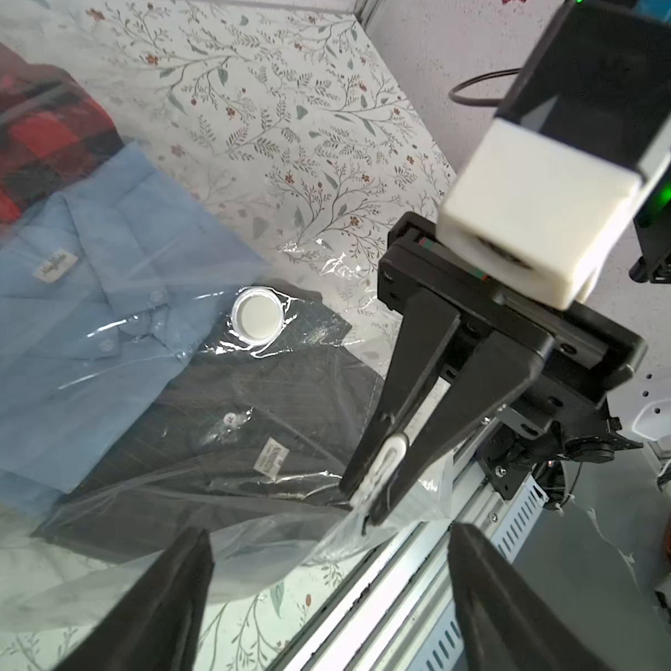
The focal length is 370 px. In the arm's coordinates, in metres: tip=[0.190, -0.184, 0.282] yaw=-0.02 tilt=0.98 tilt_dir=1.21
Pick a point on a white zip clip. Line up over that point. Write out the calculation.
White zip clip: pixel (390, 457)
Where the gripper would land: (194, 526)
Error right in the picture: about 0.034 m
Error up in the picture: about 0.025 m
Picture right, in the arm's axes = (cos(yaw), sin(yaw)) = (cos(-0.02), sin(-0.02)) = (1.000, -0.020)
Picture up, in the arm's axes = (-sin(yaw), cos(yaw)) = (0.020, 1.000)
Move = error right * picture right + error up * picture up = 0.034 * (1.000, -0.020) + 0.025 * (0.020, 1.000) = (0.035, 0.024) m
Goal = tip + move = (0.190, -0.184) + (0.035, 0.024) = (0.225, -0.160) m
Length of the move = sqrt(0.035^2 + 0.024^2) = 0.042 m
Lined up before moving (within 0.02 m)? 0.042 >= 0.02, so no
